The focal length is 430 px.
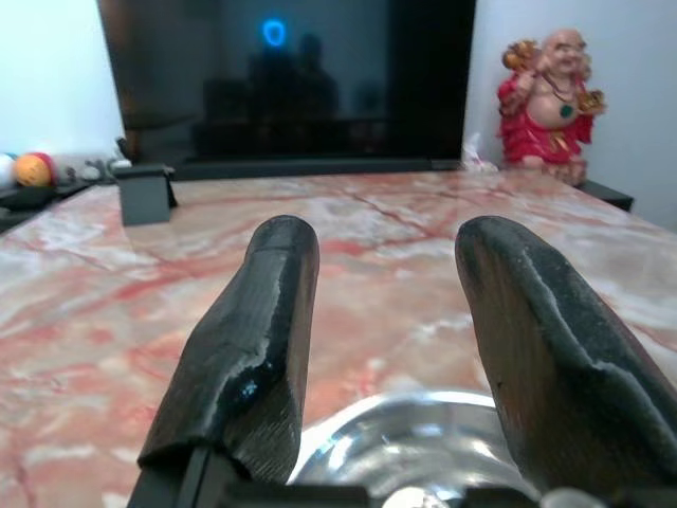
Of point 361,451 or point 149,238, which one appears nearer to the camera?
point 361,451

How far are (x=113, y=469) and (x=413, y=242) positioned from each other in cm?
36.3

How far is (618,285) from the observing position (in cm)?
38.4

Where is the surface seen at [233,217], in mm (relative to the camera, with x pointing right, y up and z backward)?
(-148, 46, -622)

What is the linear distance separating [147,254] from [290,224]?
45.9cm

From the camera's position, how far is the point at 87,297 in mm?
403

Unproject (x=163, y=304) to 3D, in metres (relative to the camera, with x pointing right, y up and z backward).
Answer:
(-0.153, -0.049, -0.381)

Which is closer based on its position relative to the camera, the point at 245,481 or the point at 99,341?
the point at 245,481

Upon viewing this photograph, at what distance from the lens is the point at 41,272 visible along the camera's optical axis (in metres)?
0.467

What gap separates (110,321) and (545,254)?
1.210 feet

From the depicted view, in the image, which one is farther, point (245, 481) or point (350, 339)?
point (350, 339)

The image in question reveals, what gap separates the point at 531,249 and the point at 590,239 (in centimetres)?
48.9

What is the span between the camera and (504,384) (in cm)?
7.6

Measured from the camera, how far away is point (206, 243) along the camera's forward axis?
0.520 meters

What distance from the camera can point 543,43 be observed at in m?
1.335

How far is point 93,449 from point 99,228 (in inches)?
17.58

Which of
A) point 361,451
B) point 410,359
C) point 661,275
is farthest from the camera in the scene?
point 661,275

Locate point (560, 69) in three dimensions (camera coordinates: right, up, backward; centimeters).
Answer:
(69.6, 55.6, -130.5)

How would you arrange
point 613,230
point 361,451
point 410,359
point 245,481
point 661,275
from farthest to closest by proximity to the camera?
1. point 613,230
2. point 661,275
3. point 410,359
4. point 361,451
5. point 245,481

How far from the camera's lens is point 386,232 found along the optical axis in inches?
21.01

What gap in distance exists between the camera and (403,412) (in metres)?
0.201

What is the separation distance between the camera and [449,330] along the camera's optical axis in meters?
0.322

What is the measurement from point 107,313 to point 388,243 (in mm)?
295
